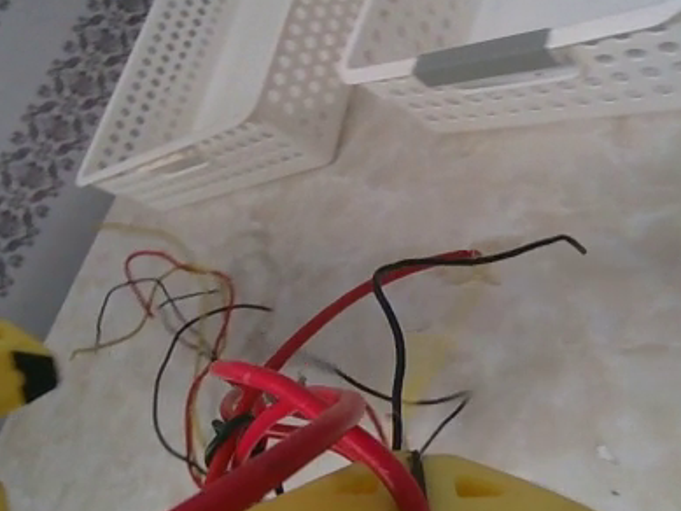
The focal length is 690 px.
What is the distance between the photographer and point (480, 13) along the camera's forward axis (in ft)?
1.501

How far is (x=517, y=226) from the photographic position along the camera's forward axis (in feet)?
1.188

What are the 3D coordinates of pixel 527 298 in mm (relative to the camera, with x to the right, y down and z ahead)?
(94, 22, 339)

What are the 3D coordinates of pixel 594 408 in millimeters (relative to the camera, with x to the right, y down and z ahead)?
(110, 67, 291)

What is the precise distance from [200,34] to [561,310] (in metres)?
0.542

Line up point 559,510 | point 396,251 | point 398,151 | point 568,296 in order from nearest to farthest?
point 559,510 < point 568,296 < point 396,251 < point 398,151

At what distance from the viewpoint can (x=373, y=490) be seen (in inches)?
3.24

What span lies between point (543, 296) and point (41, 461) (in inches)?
19.30

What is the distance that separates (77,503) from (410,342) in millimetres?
328

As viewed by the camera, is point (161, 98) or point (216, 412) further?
point (161, 98)

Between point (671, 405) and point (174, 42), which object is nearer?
point (671, 405)

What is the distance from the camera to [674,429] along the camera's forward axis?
26.3 cm

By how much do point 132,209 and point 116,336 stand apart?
155 mm

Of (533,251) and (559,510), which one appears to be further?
(533,251)

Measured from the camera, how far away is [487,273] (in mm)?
364

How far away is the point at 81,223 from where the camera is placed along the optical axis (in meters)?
0.820

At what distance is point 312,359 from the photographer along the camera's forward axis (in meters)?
0.434

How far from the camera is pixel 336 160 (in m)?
0.508

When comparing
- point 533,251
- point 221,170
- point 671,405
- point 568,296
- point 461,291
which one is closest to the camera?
point 671,405

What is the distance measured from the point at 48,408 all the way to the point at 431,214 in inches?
17.30

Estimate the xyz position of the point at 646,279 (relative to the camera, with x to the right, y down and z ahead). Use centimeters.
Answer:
(13.8, 1.1, 29.7)

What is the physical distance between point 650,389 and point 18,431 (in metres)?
0.609

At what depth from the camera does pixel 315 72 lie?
50.0cm
